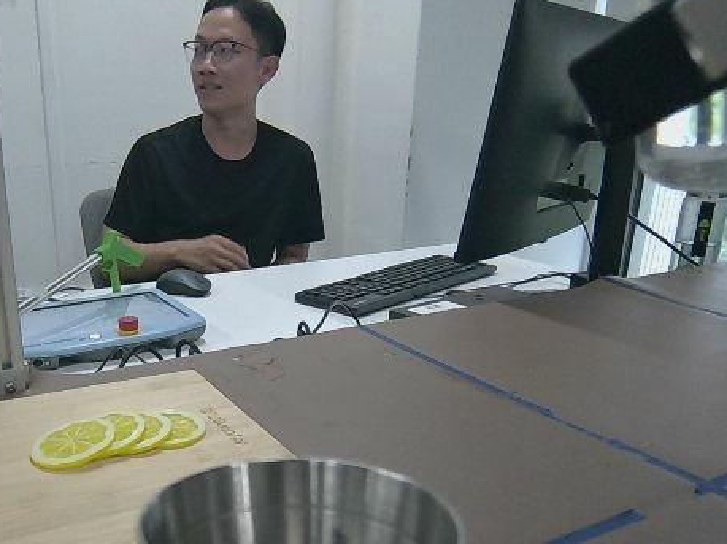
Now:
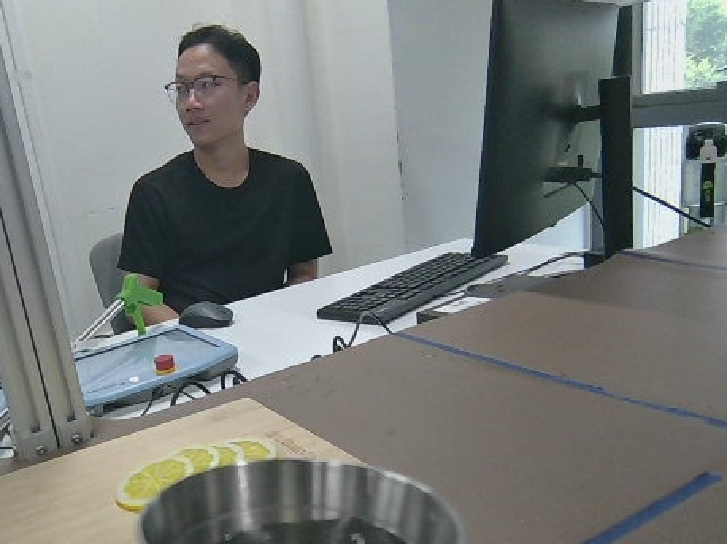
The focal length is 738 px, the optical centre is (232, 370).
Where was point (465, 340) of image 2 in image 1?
[427, 343]
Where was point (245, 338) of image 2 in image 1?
[217, 311]
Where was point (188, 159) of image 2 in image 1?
[194, 124]
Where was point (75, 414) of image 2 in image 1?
[12, 362]
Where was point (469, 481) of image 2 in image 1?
hidden
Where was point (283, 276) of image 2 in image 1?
[271, 255]
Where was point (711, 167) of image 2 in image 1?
[711, 206]
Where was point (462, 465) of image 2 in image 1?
[390, 469]
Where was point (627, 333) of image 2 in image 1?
[589, 360]
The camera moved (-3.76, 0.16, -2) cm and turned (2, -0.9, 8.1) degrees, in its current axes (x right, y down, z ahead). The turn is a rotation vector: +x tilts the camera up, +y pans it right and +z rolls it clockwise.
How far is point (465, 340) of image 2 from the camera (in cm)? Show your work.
Match in image 1: (427, 343)
Lens distortion: small
Without the rotation = (427, 343) rotated by (-2, 0.9, -8.1) degrees = (435, 341)
Parallax in x = 435 - 465 = -30 px
Pixels from centre = 435 - 232 = 203 px
Depth = (focal length * move right - pixels from centre * move ahead) / parallax = (738 * (-3.76) - 203 * (-2)) / (-30) = (-2774.88 - (-406)) / (-30) = -2368.88 / (-30) = 79.0 cm
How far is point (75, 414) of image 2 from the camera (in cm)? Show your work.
Match in image 1: (12, 362)
Lens distortion: small
Without the rotation = (12, 362) rotated by (-2, 0.9, -8.1) degrees = (27, 418)
Parallax in x = 27 - 75 = -48 px
Pixels from centre = 27 - 232 = -205 px
Depth = (focal length * move right - pixels from centre * move ahead) / parallax = (738 * (-3.76) - (-205) * (-2)) / (-48) = (-2774.88 - 410) / (-48) = -3184.88 / (-48) = 66.4 cm
